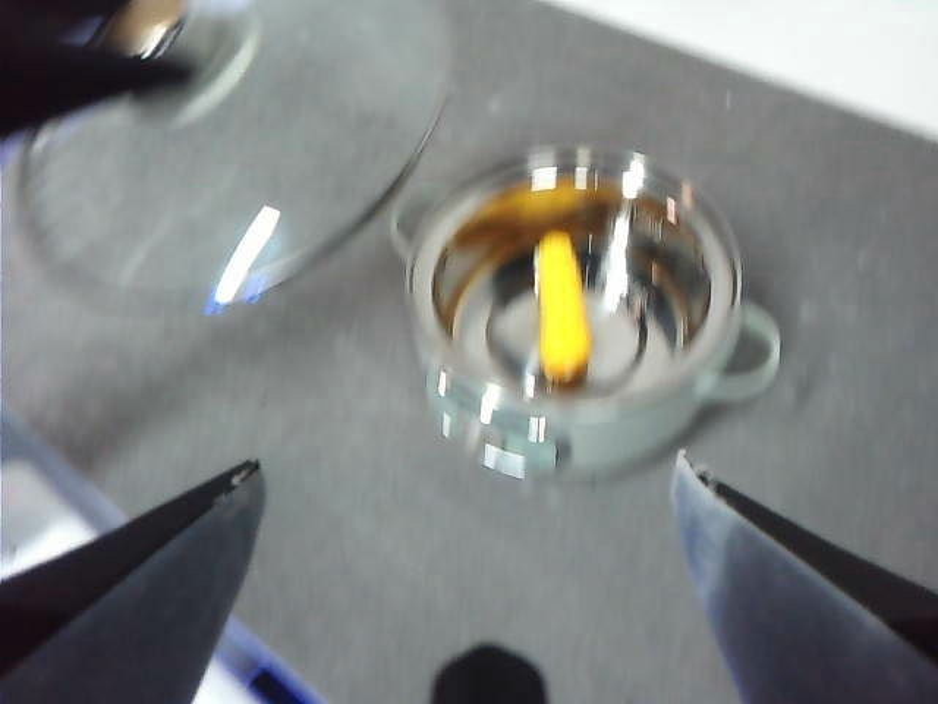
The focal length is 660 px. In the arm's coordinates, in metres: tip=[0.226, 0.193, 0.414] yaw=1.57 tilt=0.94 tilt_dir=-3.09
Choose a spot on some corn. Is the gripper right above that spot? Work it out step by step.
Corn: pixel (562, 305)
Going straight down, the gripper lands at: (510, 691)
Offset right in the picture ≈ 0.048 m
Offset up in the picture ≈ 0.271 m
Picture right, in the arm's axes = (cos(yaw), sin(yaw)) = (cos(1.57), sin(1.57)) = (0.001, 1.000)
Picture up, in the arm's axes = (-sin(yaw), cos(yaw)) = (-1.000, 0.001)
Move = offset right · picture right + offset up · picture up = 0.048 · (0.001, 1.000) + 0.271 · (-1.000, 0.001) = (-0.271, 0.048) m
Target = tip + move = (0.226, 0.193) + (-0.271, 0.048) = (-0.045, 0.241) m
Distance to move = √((-0.271)² + 0.048²) = 0.275 m
Lined up (within 0.02 m)? 0.275 ≥ 0.02, so no
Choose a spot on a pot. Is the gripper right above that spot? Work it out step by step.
Pot: pixel (585, 354)
Going straight down, the gripper lands at: (510, 691)
Offset right in the picture ≈ 0.065 m
Offset up in the picture ≈ 0.232 m
Picture right, in the arm's axes = (cos(yaw), sin(yaw)) = (cos(1.57), sin(1.57)) = (0.001, 1.000)
Picture up, in the arm's axes = (-sin(yaw), cos(yaw)) = (-1.000, 0.001)
Move = offset right · picture right + offset up · picture up = 0.065 · (0.001, 1.000) + 0.232 · (-1.000, 0.001) = (-0.232, 0.065) m
Target = tip + move = (0.226, 0.193) + (-0.232, 0.065) = (-0.006, 0.258) m
Distance to move = √((-0.232)² + 0.065²) = 0.241 m
Lined up (within 0.02 m)? 0.241 ≥ 0.02, so no
